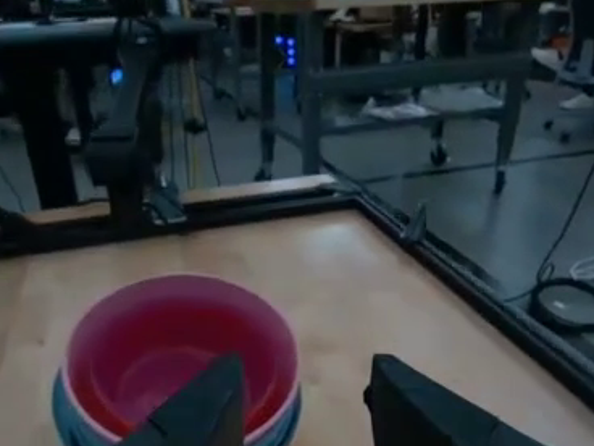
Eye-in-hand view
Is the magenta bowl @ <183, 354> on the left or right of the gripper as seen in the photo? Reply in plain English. The side of the gripper that the magenta bowl @ <183, 354> is on is the left.
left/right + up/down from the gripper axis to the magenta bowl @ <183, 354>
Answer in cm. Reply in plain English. The sideways and vertical offset from the gripper's axis to the magenta bowl @ <183, 354> is 6.4 cm left and 14.1 cm down.
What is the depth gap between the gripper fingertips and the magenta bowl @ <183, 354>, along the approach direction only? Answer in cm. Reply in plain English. Along where the gripper points, the separation between its tips and the magenta bowl @ <183, 354> is 27.8 cm.
